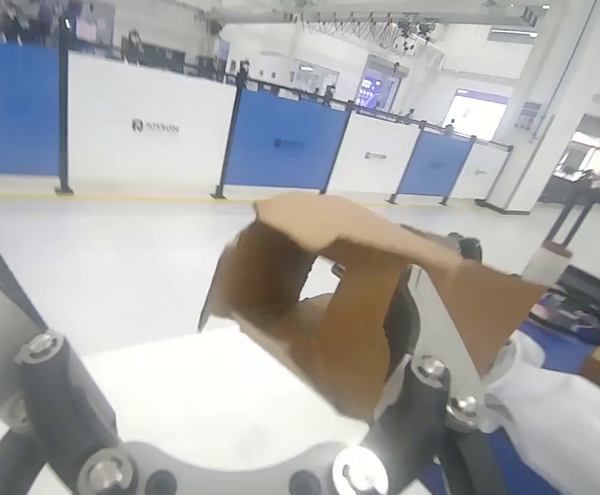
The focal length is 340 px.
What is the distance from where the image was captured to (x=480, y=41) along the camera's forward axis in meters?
6.376

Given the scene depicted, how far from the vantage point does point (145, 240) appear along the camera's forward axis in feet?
7.490

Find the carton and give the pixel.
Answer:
(294, 276)

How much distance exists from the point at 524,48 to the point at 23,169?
7.337 meters

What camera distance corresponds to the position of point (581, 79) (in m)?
5.217

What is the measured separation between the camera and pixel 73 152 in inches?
96.92

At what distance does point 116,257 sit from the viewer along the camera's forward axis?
198.6 cm

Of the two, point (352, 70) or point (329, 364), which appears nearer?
point (329, 364)

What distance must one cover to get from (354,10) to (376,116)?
3.808 metres

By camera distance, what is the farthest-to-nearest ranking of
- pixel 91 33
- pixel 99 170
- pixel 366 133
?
1. pixel 91 33
2. pixel 366 133
3. pixel 99 170

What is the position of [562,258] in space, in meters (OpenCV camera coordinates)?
(0.689, 0.031, 0.991)

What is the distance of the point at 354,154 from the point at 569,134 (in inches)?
152.99

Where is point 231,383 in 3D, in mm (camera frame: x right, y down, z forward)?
(-120, 241, 584)

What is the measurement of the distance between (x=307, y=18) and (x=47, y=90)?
582.1cm

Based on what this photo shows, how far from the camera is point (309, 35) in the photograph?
625.3cm

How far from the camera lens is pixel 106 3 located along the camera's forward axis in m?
4.608

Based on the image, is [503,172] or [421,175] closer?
[421,175]

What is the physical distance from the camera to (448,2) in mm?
5902
